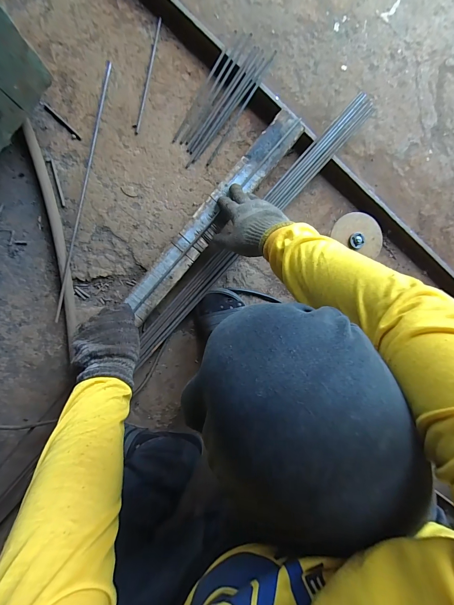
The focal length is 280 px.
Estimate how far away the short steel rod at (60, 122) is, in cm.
55.6
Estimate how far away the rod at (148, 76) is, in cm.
56.5
